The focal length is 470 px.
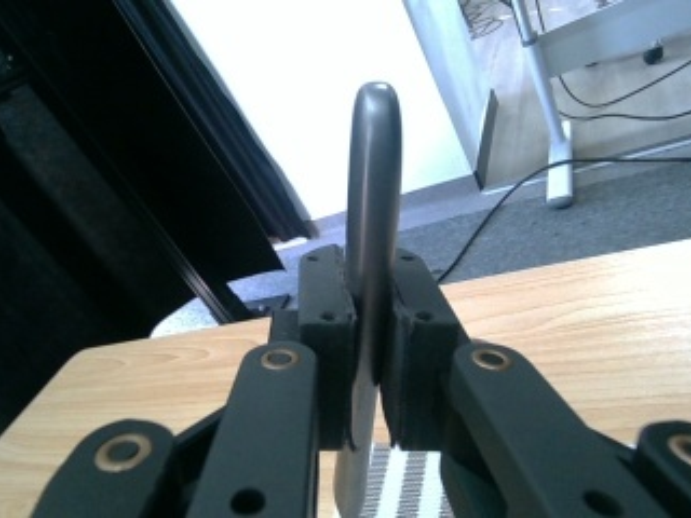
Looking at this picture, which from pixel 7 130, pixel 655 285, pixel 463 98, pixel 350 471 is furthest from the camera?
pixel 463 98

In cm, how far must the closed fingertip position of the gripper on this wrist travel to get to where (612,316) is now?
22.2

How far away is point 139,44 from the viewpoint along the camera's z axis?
1.210 m

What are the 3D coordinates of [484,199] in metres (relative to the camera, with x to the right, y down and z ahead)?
(0.473, -0.203, 1.638)

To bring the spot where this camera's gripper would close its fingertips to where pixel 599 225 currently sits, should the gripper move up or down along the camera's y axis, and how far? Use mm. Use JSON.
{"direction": "up", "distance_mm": 95}

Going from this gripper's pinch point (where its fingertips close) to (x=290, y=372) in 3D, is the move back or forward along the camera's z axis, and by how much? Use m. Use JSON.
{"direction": "back", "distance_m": 0.046}

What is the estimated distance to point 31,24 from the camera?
120.2cm

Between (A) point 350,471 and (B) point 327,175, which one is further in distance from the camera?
(B) point 327,175

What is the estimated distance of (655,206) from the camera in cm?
124.6

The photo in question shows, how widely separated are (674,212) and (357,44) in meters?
1.026

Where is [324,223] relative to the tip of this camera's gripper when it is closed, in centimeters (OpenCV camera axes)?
(-9.4, -16.1, 192.7)

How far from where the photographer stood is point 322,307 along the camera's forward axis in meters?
0.083

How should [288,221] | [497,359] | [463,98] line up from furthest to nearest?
[288,221] > [463,98] > [497,359]

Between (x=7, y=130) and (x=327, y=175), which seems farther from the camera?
(x=327, y=175)

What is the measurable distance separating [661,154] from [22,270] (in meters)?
1.820

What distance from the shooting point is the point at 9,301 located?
1.182m

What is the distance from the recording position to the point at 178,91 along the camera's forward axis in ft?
4.459

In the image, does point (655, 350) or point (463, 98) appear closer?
point (655, 350)

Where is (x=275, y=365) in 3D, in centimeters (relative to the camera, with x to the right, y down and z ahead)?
(-1.0, 1.6, 6.9)

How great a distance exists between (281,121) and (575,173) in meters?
1.041

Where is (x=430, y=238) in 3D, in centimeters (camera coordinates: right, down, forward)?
(28.7, -7.0, 162.1)

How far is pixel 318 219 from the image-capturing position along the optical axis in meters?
2.050

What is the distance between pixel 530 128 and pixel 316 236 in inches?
38.14

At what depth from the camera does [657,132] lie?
147.7 centimetres

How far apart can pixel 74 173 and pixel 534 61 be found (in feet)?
4.752

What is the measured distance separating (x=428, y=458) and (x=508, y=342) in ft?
0.287

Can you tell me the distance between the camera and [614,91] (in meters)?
1.784
